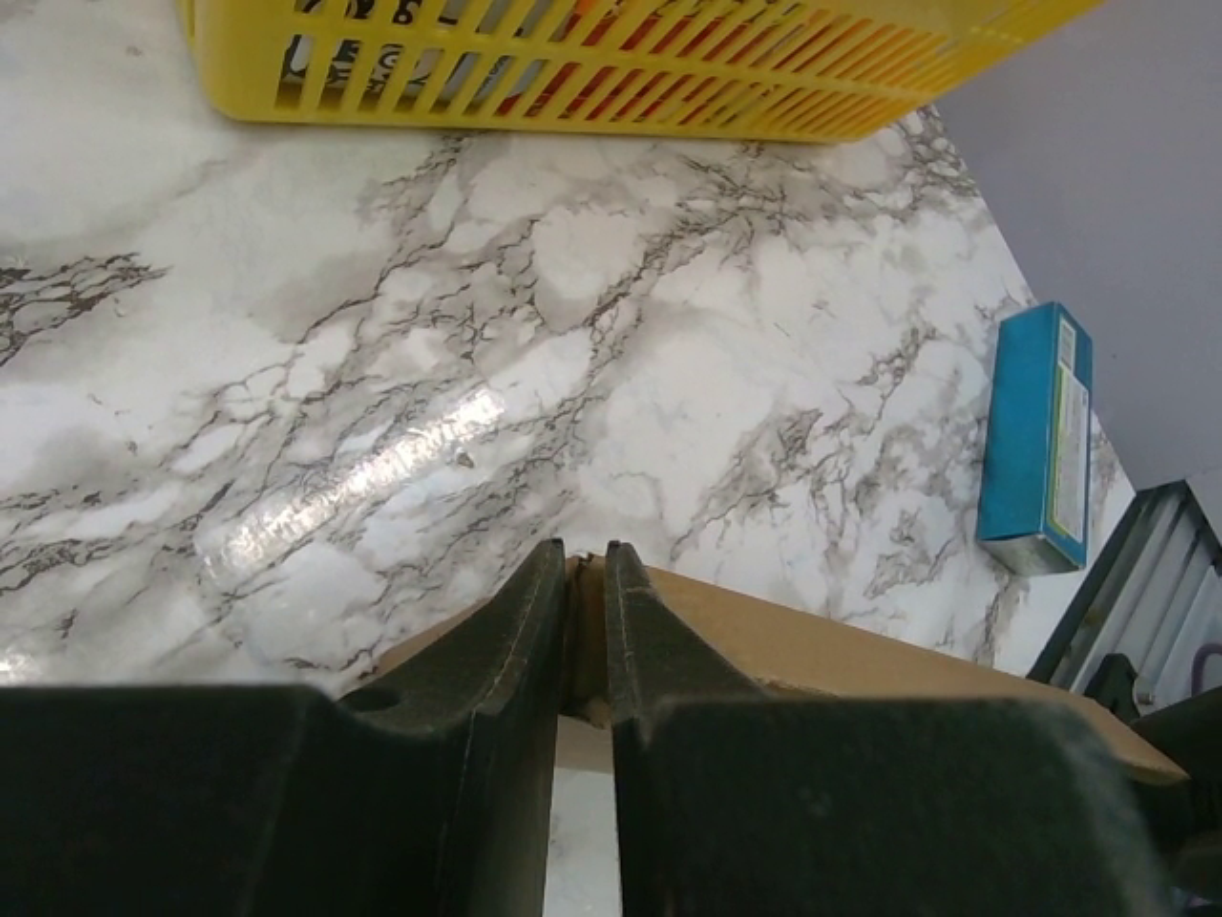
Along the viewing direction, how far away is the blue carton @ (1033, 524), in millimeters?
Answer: The blue carton @ (1033, 524) sits about 427 mm away.
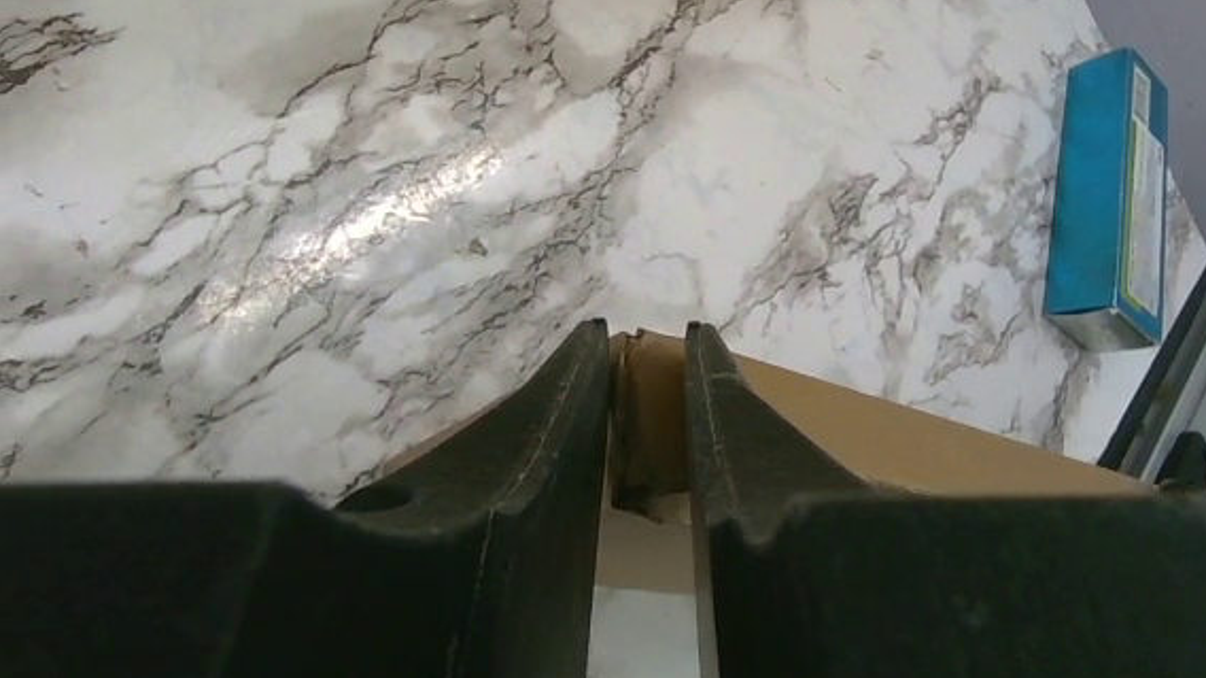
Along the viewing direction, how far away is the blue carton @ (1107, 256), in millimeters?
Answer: The blue carton @ (1107, 256) sits about 447 mm away.
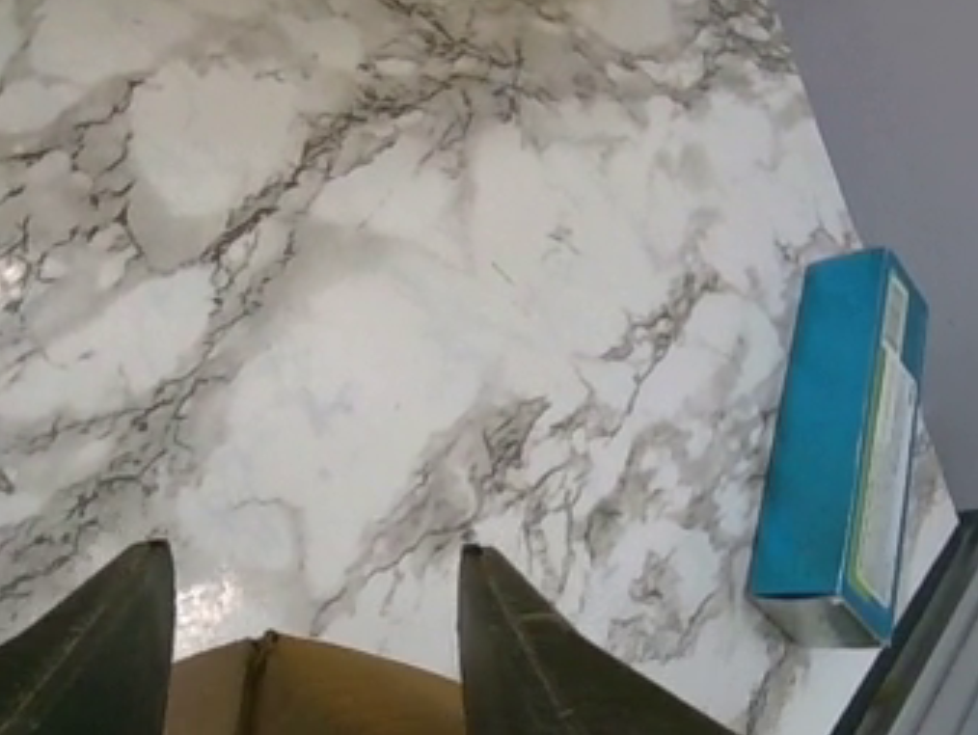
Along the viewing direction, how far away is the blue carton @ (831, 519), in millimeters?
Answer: The blue carton @ (831, 519) sits about 467 mm away.
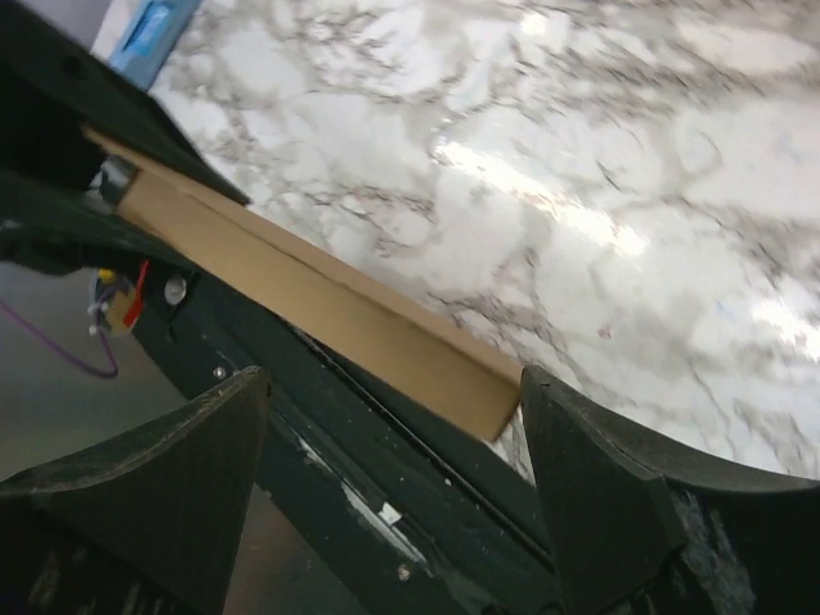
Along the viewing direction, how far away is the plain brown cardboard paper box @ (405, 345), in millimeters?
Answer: The plain brown cardboard paper box @ (405, 345) sits about 216 mm away.
